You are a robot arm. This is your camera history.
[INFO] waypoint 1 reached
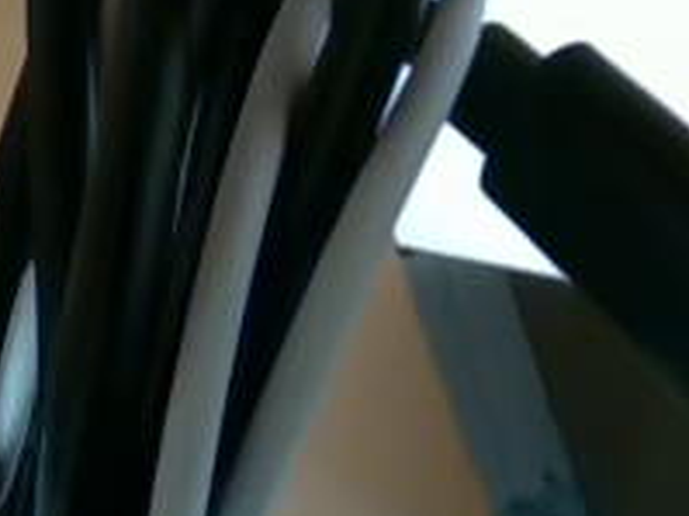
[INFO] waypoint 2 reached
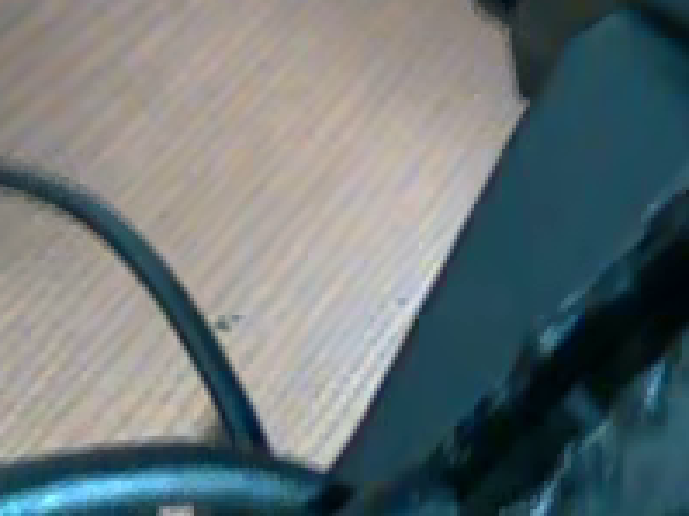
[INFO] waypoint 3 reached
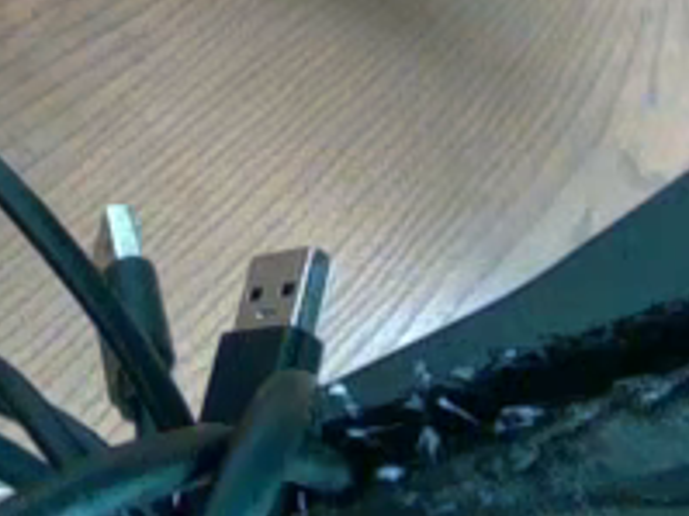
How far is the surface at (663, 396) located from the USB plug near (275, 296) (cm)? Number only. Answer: 4.9
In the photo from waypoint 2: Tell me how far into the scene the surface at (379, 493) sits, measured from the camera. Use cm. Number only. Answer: 10.2
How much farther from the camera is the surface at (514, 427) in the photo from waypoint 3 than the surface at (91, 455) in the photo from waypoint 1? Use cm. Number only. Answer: 3.2
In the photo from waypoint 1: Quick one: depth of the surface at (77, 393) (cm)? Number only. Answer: 8.0
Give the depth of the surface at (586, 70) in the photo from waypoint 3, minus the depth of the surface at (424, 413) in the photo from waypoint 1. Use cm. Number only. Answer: -57.6
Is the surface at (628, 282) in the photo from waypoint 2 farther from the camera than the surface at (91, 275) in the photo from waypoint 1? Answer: Yes
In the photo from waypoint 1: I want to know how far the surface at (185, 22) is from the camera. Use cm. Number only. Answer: 7.9
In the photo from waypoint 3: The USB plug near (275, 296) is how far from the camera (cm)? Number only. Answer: 13.9
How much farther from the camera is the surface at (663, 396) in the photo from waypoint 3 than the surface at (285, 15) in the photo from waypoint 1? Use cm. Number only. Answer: 2.4
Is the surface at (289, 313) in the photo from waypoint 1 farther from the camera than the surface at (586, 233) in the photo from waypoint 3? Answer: No
